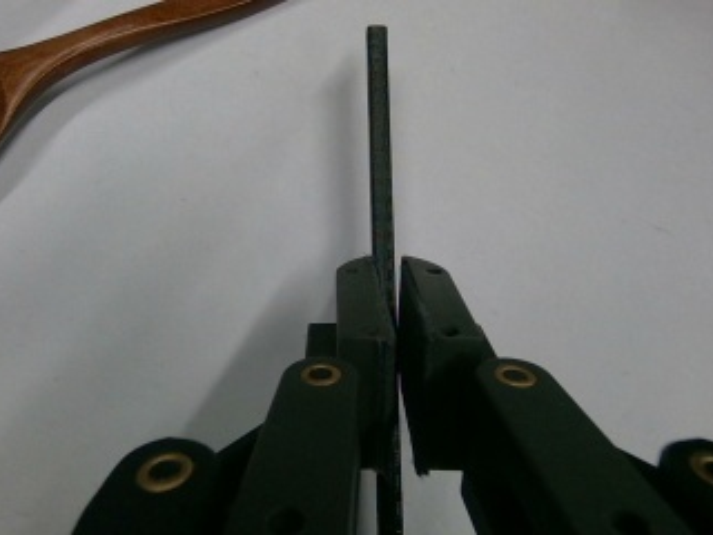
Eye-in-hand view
Which one's nearer, pixel (43, 79) or pixel (524, 141)?
Answer:
Pixel (43, 79), by the look of it.
Figure out whether pixel (355, 199) or pixel (5, 339) is nearer the camera.
Answer:
Pixel (5, 339) is closer to the camera.
Estimate how far from the lens pixel (420, 197) is. Use m.
Answer:
Depth: 0.146 m.
What's the distance to pixel (491, 270) from the camera position in m?
Answer:
0.140 m or so.
How far into the scene is pixel (660, 188), counting from the camera in m?
Answer:
I'd estimate 0.170 m.
Tell me the distance between pixel (355, 199) and pixel (660, 188). Use m.
Answer:
Somewhere around 0.111 m.
